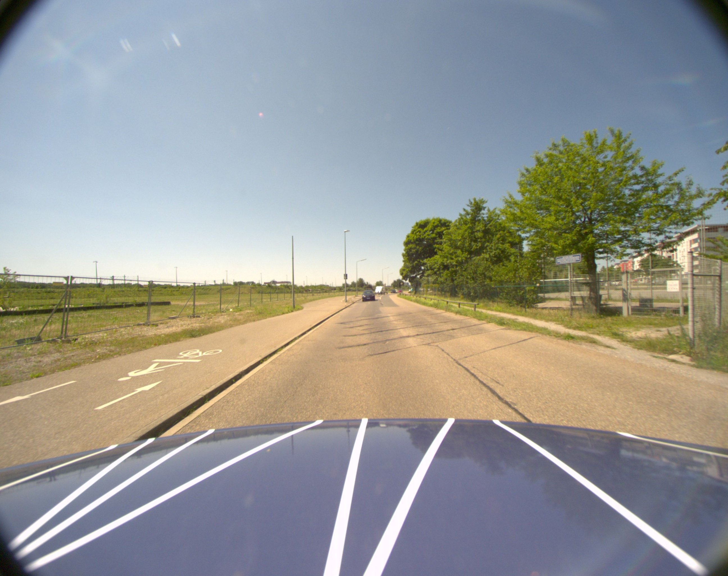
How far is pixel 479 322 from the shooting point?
11.3 meters

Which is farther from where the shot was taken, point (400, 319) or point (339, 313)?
point (339, 313)

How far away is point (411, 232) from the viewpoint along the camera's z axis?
48277 millimetres

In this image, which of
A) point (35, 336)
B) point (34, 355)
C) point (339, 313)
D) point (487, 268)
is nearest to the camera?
point (34, 355)

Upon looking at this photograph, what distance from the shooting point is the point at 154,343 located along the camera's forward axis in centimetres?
768

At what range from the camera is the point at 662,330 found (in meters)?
8.71

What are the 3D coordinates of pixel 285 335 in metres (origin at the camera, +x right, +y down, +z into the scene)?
(-2.88, 1.58, 9.16)

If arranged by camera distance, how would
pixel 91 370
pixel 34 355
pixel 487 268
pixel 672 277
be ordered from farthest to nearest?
pixel 487 268
pixel 672 277
pixel 34 355
pixel 91 370

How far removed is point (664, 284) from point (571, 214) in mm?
5292

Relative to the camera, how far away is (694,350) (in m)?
4.97

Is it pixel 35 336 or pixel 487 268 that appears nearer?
pixel 35 336

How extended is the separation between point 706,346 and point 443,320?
8.45 meters

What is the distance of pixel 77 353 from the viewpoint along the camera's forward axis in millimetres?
6733

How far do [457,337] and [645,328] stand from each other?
7.10 m

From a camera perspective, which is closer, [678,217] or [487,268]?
[678,217]

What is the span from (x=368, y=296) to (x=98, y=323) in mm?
23944

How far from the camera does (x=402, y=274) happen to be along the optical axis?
52.6 metres

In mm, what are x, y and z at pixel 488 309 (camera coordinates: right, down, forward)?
(8297, 1263, 17258)

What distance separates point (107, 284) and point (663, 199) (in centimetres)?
2249

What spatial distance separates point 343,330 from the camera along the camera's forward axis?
10.5m

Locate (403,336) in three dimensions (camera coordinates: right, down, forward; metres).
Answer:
(1.31, 1.56, 8.75)

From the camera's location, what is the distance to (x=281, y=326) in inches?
443

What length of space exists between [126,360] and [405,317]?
1158 centimetres
